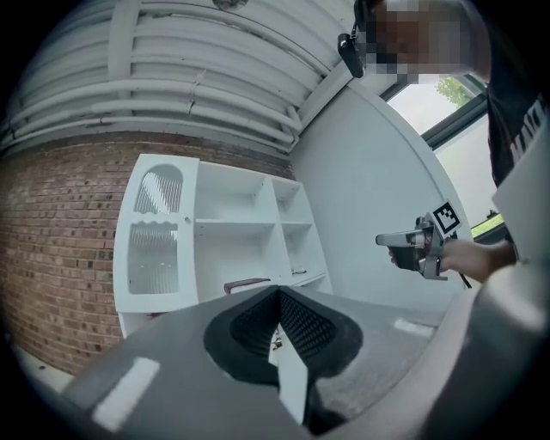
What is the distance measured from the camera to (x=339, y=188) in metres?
0.994

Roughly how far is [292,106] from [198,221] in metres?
1.512

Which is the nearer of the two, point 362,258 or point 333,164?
point 362,258

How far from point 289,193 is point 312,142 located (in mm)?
712

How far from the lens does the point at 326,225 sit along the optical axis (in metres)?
1.081

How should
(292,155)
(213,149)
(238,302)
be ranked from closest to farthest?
(238,302)
(213,149)
(292,155)

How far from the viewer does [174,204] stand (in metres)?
0.433

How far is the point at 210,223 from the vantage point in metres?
0.502

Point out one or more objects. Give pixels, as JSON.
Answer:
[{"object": "book", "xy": [250, 283]}]

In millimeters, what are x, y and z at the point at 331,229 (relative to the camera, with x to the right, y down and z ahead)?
(462, 76, 1043)

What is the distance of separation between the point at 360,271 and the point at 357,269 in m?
0.029

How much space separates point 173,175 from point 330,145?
121.5 centimetres

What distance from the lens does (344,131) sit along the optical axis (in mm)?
922

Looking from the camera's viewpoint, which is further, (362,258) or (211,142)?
(211,142)

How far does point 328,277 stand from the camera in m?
0.739

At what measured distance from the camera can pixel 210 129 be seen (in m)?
0.931

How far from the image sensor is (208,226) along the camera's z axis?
0.530 meters

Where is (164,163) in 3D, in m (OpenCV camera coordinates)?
(-0.503, -0.254, 0.449)
